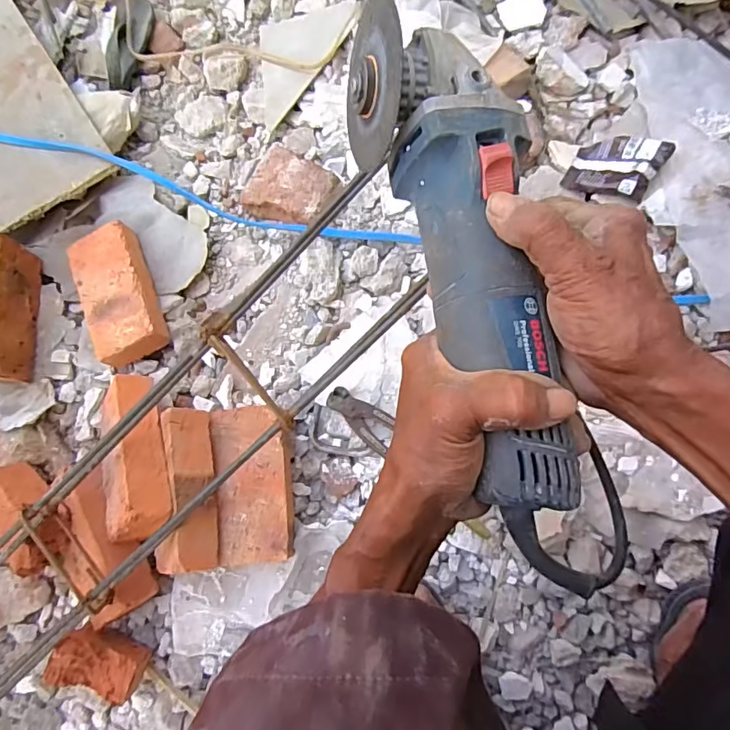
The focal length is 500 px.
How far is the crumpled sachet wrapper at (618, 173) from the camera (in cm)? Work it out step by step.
Edge pixels: (561, 186), (675, 145)
Real size ≈ 13.6 cm
Size in pixels = sqrt((675 - 561)^2 + (186 - 145)^2) = 121 px
Depth = focal length * real size / size in pixels = 500 * 13.6 / 121 = 56.2 cm
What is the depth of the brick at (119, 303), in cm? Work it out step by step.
Edge pixels: (98, 227), (141, 360)
Real size ≈ 16.5 cm
Size in pixels = sqrt((141 - 98)^2 + (360 - 227)^2) = 140 px
Depth = focal length * real size / size in pixels = 500 * 16.5 / 140 = 58.9 cm
